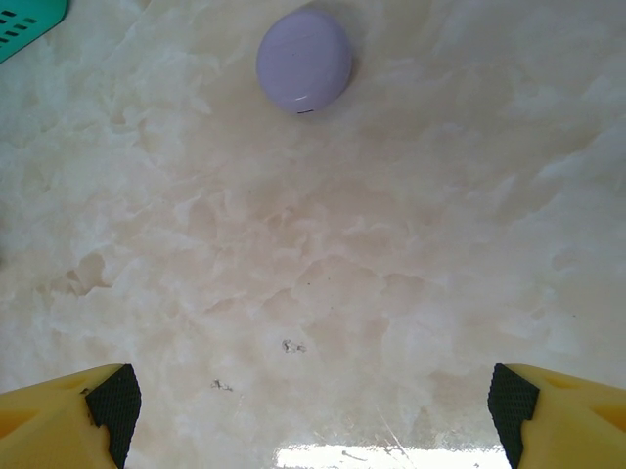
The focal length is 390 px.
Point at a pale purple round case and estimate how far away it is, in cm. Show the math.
Pixel: (305, 54)
Endpoints: (268, 97), (340, 26)
Size in the image = sqrt((340 - 268)**2 + (97 - 26)**2) = 101 px
Physical size ~ 4.7 cm
Distance from the camera = focal length * physical size / size in the image = 390 * 4.7 / 101 = 18.1 cm
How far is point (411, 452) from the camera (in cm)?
18.2
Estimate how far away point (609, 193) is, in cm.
15.2
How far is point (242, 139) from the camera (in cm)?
21.9
